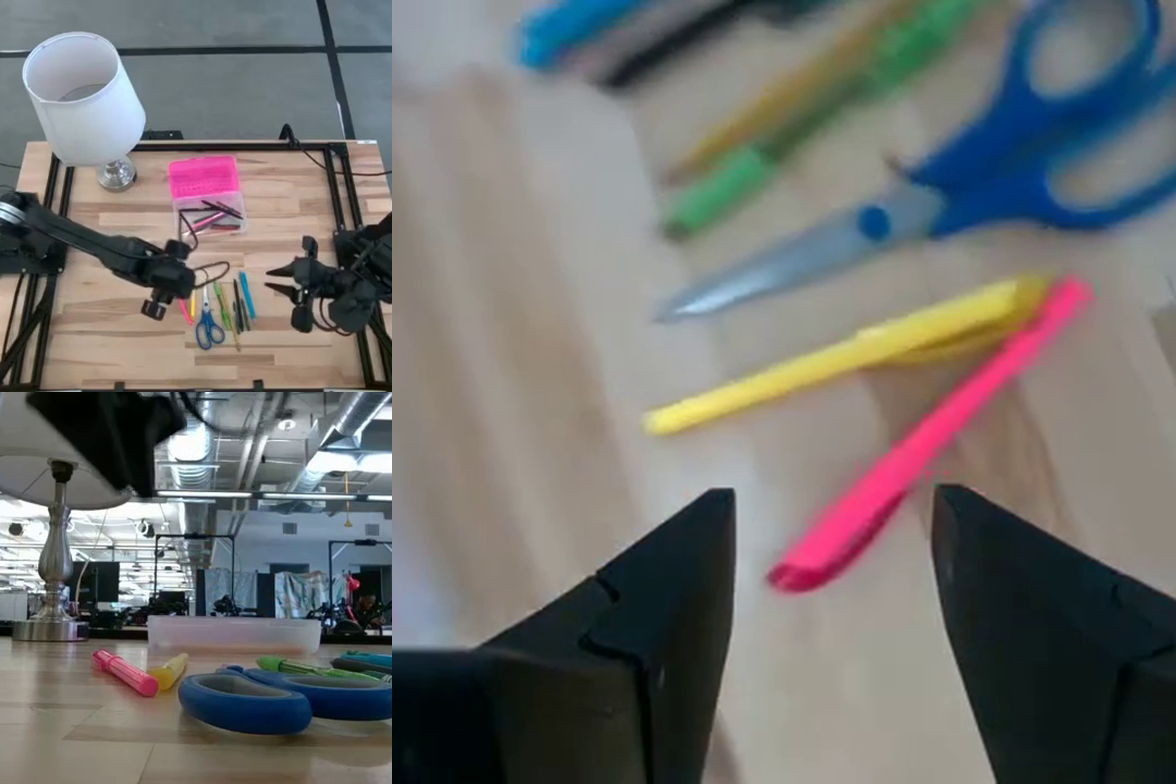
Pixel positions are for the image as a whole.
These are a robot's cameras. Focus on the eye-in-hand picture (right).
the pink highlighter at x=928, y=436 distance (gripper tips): 0.124 m.
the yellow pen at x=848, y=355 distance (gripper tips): 0.126 m.
